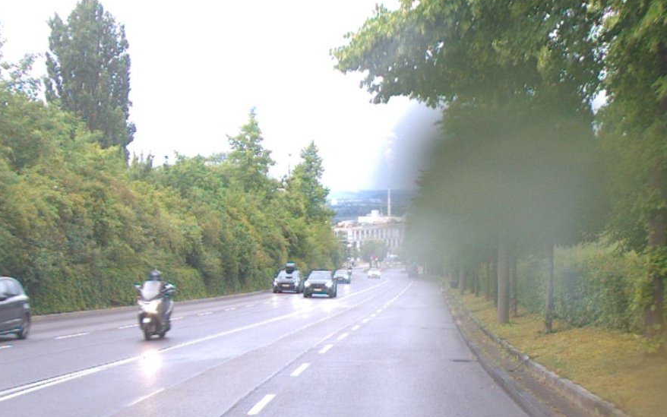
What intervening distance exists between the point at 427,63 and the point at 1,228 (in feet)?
77.2

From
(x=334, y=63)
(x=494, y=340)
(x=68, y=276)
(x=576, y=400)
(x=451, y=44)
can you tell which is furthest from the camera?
(x=68, y=276)

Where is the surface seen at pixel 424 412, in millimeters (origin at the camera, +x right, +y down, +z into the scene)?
(1066, 2294, 14318)

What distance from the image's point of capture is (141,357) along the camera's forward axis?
75.9ft

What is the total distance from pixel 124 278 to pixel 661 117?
3763 cm

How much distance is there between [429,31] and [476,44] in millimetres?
619

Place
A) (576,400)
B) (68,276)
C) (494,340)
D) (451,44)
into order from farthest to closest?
(68,276)
(494,340)
(451,44)
(576,400)

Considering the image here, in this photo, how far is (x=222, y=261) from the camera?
75.7m

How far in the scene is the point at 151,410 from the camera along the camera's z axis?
46.7 feet

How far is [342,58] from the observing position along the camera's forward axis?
16455 millimetres

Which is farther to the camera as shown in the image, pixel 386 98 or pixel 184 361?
pixel 184 361

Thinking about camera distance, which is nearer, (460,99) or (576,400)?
(576,400)

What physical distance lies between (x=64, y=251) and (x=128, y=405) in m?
29.7

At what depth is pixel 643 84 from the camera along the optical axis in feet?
54.6

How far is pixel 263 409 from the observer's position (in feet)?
47.6

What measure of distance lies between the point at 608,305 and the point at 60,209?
2491 centimetres

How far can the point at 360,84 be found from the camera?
53.2 feet

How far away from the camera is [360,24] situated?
644 inches

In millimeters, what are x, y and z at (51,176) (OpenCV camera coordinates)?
(-10386, -1102, 45739)

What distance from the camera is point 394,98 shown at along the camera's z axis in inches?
653

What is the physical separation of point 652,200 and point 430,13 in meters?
3.70

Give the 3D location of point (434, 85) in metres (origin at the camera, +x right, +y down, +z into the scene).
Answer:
(1.35, -1.55, 16.33)
